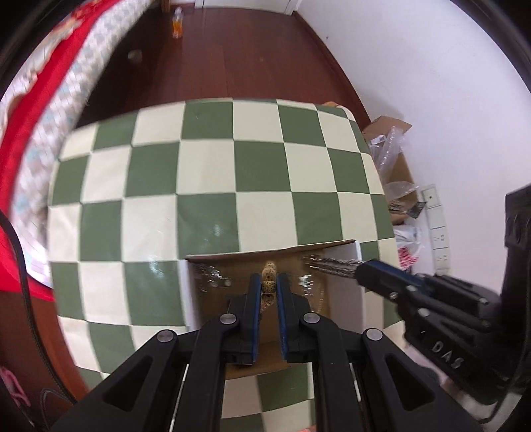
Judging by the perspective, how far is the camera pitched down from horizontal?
70 deg
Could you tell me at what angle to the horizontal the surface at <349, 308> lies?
89 deg
